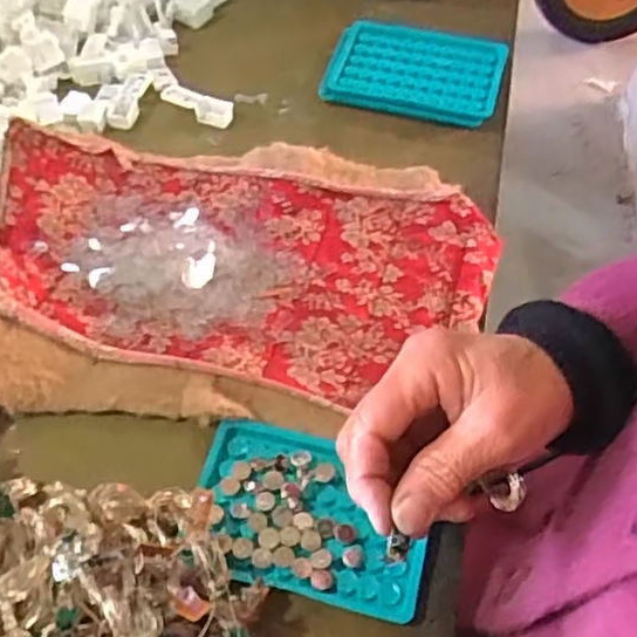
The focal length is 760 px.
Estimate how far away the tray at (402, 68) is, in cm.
62.0
